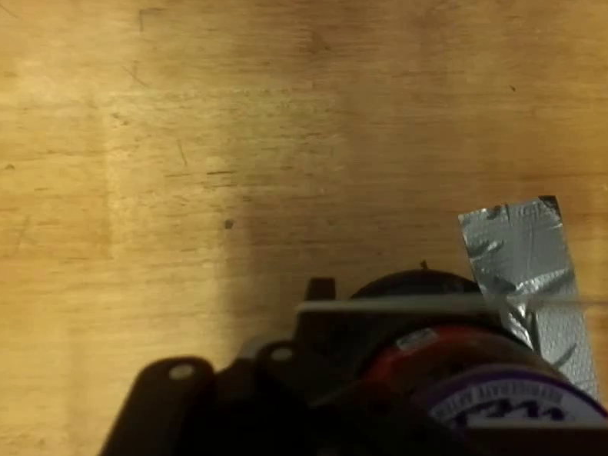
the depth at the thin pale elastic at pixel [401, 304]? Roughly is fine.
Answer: About 10 in from the camera.
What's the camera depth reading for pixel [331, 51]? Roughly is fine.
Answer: 10 in.
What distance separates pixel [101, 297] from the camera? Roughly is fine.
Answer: 11 in, roughly.
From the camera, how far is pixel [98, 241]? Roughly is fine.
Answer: 11 in.
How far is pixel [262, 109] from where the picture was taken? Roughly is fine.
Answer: I'd say 10 in.
